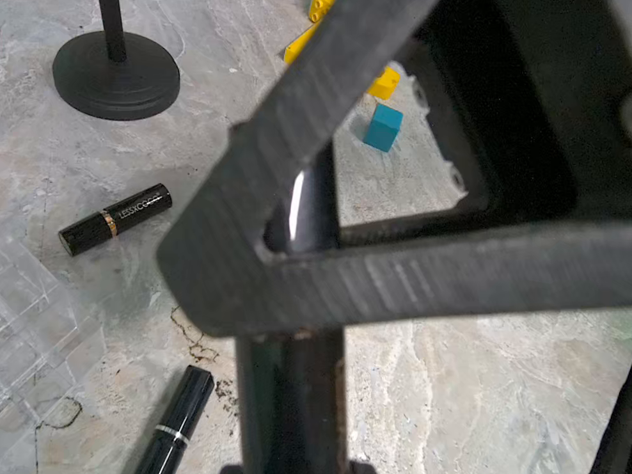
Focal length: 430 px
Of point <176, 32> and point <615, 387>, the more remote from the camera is point <176, 32>.
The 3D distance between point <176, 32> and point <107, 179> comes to 22.0 cm.
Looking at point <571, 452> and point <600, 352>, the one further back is point <600, 352>.
